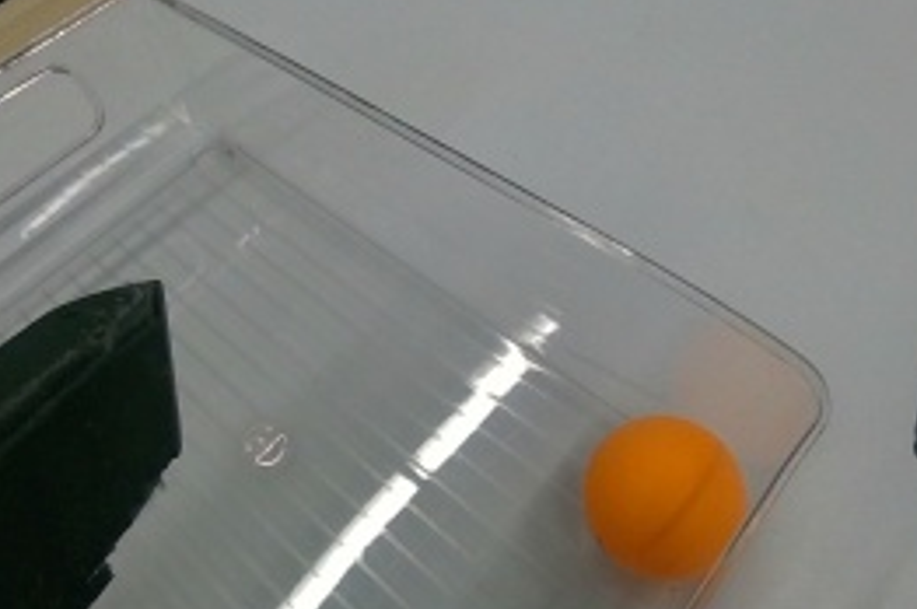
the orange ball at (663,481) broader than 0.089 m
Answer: No
